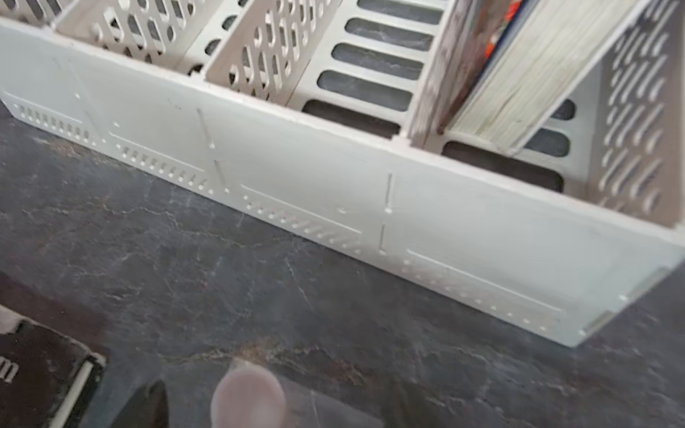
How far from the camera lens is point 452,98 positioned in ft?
0.825

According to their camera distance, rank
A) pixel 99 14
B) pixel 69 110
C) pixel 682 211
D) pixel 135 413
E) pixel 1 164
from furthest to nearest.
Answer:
pixel 1 164, pixel 69 110, pixel 99 14, pixel 682 211, pixel 135 413

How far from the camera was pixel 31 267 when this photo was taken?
0.773 feet

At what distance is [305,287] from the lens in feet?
0.772

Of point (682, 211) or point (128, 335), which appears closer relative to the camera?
point (682, 211)

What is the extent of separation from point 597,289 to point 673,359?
0.229 feet

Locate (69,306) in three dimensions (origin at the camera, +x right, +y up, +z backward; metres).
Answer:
(-0.134, -0.042, -0.228)

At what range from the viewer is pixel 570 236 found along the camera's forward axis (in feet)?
0.540

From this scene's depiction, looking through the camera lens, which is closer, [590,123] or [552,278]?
[552,278]

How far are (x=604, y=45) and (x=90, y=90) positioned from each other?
216 mm

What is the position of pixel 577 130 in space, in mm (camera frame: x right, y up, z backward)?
(118, 43, -270)

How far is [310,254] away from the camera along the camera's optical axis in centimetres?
24.3

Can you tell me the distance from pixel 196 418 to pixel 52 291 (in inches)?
3.75

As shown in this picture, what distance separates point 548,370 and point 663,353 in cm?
4.6

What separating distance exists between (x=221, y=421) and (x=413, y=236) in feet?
0.350

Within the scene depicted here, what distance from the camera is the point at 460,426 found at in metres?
0.213

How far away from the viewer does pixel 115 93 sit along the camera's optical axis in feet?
0.666

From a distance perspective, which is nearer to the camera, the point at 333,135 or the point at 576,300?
the point at 333,135

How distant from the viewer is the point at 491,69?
222 mm

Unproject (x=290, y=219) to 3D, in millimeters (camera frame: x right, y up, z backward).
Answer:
(-27, -1, -236)

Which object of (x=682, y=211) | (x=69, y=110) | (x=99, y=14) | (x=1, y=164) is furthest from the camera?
(x=1, y=164)

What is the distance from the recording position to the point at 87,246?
9.52 inches

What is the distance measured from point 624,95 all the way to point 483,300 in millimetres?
111
